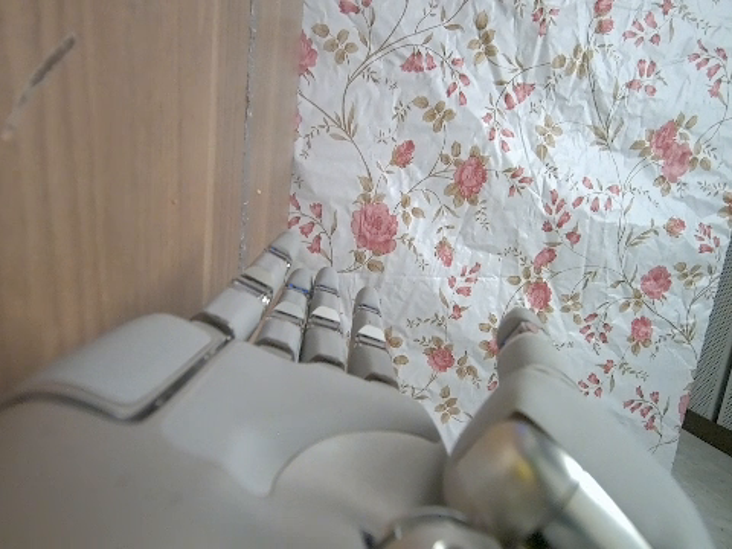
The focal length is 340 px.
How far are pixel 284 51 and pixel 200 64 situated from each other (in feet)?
0.825

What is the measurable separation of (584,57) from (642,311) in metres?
0.429

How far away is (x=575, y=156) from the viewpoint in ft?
1.930

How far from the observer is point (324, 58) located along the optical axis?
1.718ft

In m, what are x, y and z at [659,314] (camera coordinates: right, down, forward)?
(0.551, 0.071, 0.644)

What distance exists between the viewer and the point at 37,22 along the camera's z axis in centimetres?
8.5

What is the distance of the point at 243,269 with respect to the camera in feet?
0.966

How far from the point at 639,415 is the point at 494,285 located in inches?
15.54

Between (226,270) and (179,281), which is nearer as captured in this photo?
(179,281)

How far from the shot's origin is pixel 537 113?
22.67 inches

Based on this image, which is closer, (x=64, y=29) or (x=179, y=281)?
(x=64, y=29)

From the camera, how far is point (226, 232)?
9.59 inches

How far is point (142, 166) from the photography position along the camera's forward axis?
13.5 centimetres

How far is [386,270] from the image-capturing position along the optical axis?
0.575 m

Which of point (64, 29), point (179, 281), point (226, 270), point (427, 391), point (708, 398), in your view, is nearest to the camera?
point (64, 29)

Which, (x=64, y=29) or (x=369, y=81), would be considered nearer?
(x=64, y=29)

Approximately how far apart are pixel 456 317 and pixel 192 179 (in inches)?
19.79

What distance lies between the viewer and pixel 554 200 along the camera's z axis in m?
0.590

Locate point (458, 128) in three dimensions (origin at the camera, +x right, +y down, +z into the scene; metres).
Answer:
(0.149, -0.217, 0.559)

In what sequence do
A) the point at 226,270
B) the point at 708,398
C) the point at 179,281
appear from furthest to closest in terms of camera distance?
the point at 708,398 → the point at 226,270 → the point at 179,281

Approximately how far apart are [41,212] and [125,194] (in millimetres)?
37

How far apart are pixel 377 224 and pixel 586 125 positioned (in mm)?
386

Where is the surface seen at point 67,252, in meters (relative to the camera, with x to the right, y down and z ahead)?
(-0.089, -0.006, 0.100)
